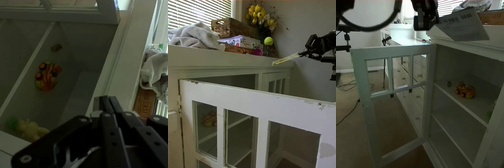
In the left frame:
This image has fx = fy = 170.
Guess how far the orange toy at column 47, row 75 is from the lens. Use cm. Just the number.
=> 67.5
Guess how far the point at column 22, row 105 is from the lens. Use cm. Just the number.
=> 63.6
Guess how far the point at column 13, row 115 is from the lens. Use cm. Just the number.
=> 60.1
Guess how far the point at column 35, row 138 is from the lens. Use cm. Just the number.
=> 58.2
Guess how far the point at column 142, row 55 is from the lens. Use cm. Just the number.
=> 47.5
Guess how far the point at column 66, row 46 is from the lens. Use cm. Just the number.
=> 84.6
